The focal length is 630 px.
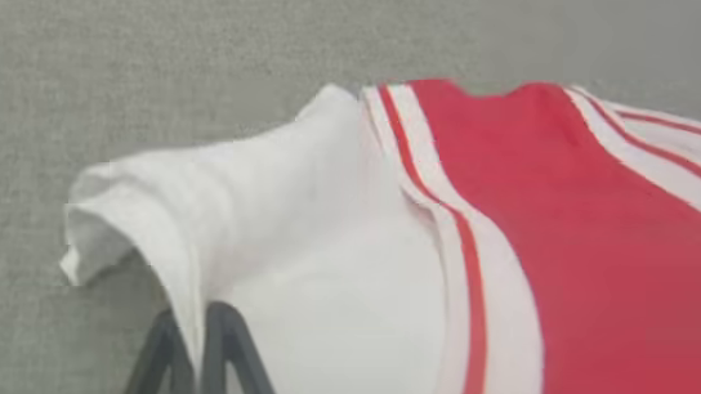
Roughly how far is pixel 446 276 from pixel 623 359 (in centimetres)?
5.2

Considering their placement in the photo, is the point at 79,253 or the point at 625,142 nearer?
the point at 79,253

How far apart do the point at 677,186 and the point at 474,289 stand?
0.11 metres

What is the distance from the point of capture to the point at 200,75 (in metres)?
0.22

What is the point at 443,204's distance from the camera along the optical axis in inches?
7.55

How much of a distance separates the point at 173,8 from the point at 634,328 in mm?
188

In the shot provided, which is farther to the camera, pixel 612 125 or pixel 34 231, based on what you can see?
pixel 612 125

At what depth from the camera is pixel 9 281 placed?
5.77 inches

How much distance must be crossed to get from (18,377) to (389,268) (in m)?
0.09

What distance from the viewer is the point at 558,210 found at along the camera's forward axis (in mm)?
212

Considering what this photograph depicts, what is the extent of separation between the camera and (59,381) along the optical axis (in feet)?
0.44

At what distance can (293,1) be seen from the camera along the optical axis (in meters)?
0.27

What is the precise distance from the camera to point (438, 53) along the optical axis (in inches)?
10.49

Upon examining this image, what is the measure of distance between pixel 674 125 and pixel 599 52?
4.9 cm

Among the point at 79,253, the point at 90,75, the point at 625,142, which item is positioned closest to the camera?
the point at 79,253

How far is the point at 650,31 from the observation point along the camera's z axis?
1.087 ft

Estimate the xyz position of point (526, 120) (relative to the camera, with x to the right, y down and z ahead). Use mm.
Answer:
(60, -26, 242)

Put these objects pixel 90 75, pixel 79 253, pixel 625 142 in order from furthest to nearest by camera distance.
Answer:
pixel 625 142
pixel 90 75
pixel 79 253

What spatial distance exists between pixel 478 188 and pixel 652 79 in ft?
0.44

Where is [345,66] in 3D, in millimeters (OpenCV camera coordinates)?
(-2, -47, 243)

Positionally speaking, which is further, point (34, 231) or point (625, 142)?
point (625, 142)

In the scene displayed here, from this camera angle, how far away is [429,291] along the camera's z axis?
6.38 inches

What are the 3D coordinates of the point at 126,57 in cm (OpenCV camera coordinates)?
(-7.6, -4.8, 21.5)
